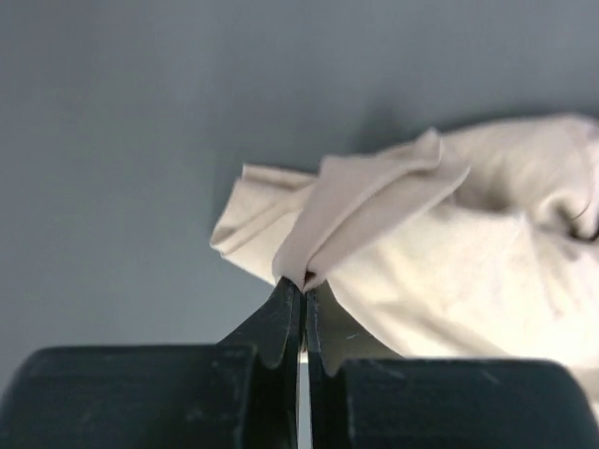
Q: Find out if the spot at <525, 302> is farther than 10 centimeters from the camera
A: Yes
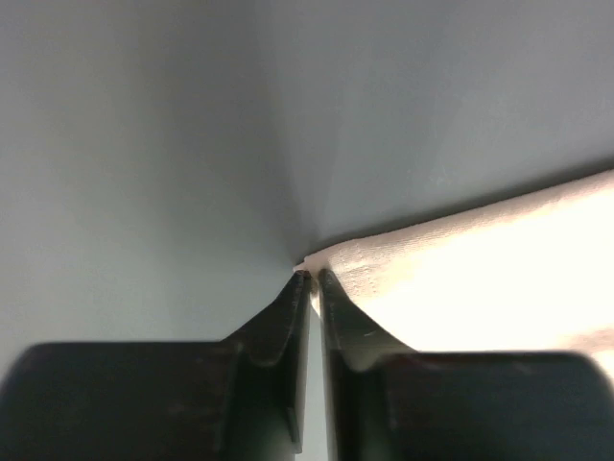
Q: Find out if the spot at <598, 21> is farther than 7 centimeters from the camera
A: Yes
